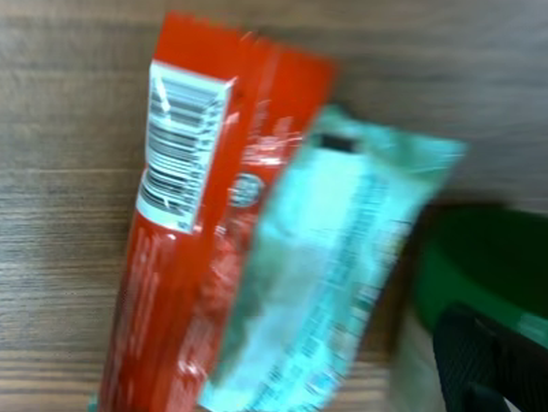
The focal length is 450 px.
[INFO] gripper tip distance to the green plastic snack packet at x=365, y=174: 5.2 cm
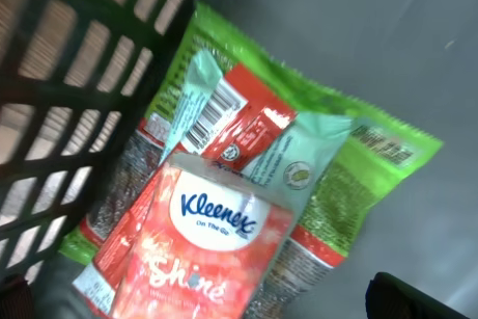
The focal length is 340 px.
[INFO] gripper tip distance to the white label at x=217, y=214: 3.7 cm
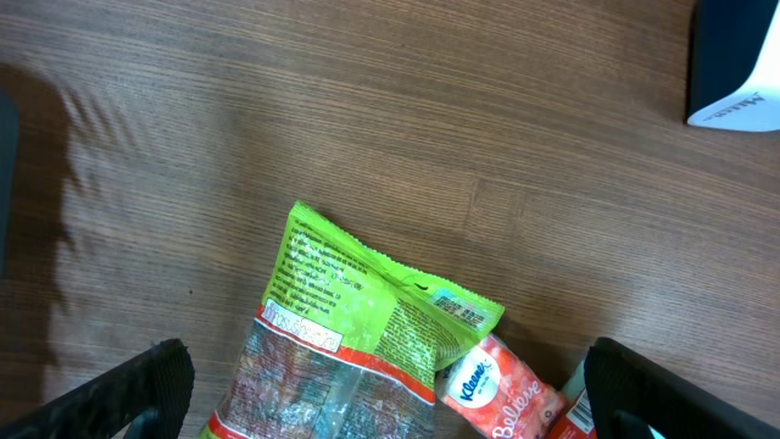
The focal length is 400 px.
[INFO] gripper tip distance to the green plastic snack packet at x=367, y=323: 13.0 cm
